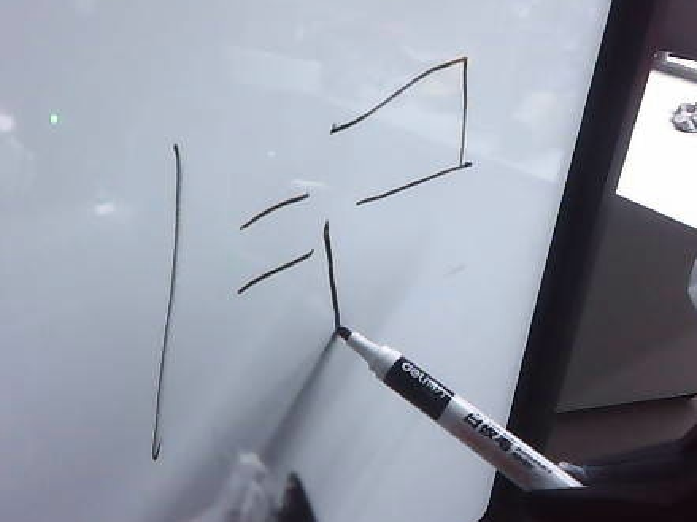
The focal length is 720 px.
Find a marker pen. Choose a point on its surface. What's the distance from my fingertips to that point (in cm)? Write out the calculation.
Where the fingertips would meet: at (271, 501), depth: about 9.5 cm
Marker pen: at (524, 465), depth: about 29.1 cm
Ahead = object depth - fingertip depth = 29.1 - 9.5 = 19.6 cm
Right of the fingertips: about 8.3 cm
Down from the fingertips: about 6.4 cm
Total distance = sqrt(ahead^2 + right^2 + down^2) = sqrt(19.6^2 + 8.3^2 + 6.4^2) = 22.2 cm
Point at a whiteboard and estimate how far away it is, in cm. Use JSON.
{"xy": [59, 8], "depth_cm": 18.9}
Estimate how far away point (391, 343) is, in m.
0.366
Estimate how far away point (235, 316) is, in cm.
27.9
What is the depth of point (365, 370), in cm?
35.9
